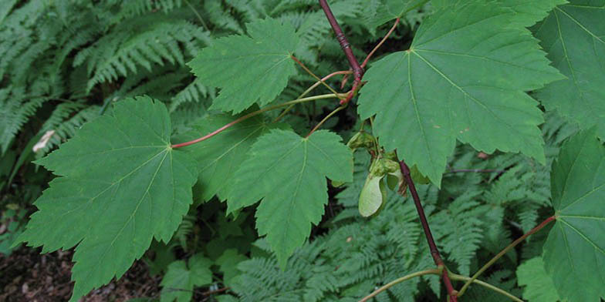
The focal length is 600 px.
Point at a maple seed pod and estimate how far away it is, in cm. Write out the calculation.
Position in the image: (372, 196)
Opposite edges: (366, 216), (378, 176)
Size in the image = sqrt((378 - 366)^2 + (216 - 176)^2) = 42 px
Real size ≈ 2.2 cm
Depth = focal length * real size / size in the image = 600 * 2.2 / 42 = 31.4 cm
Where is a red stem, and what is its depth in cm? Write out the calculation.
Position in the image: (504, 253)
Opposite edges: (457, 293), (555, 216)
Size in the image = sqrt((555 - 457)^2 + (293 - 216)^2) = 125 px
Real size ≈ 6.3 cm
Depth = focal length * real size / size in the image = 600 * 6.3 / 125 = 30.2 cm
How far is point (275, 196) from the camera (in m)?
0.275
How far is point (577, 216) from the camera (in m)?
0.296
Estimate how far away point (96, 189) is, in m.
0.299
